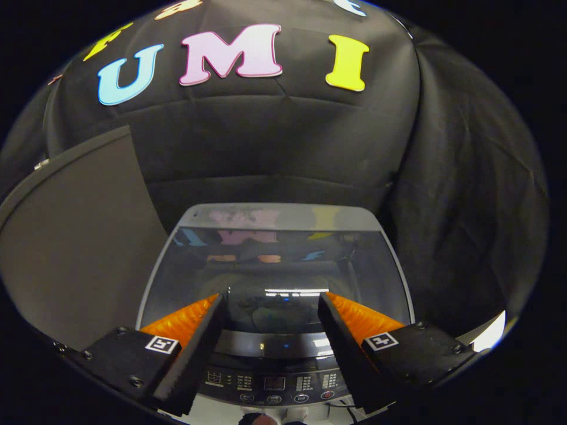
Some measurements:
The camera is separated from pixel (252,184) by 572 millimeters.
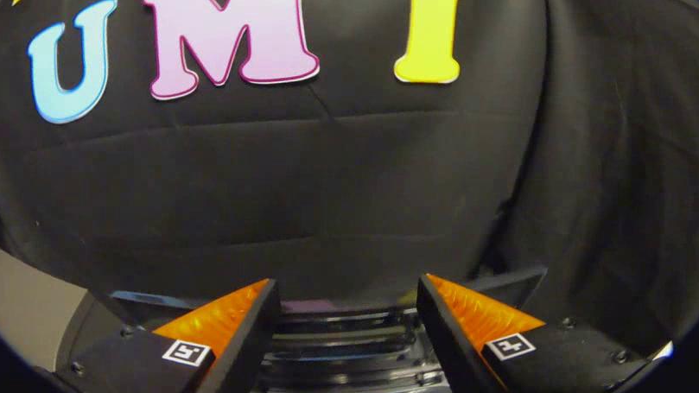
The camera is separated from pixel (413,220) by 749 millimeters.
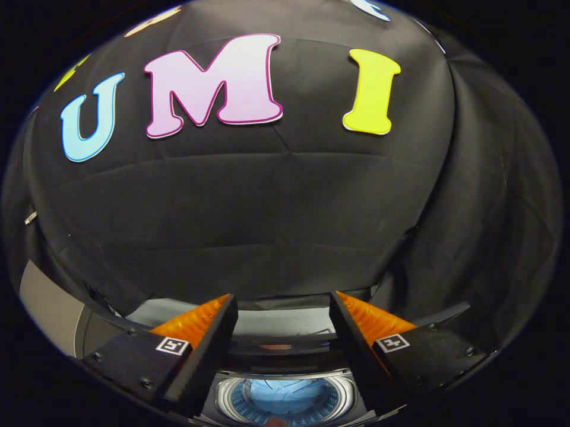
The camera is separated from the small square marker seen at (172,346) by 56 millimeters.
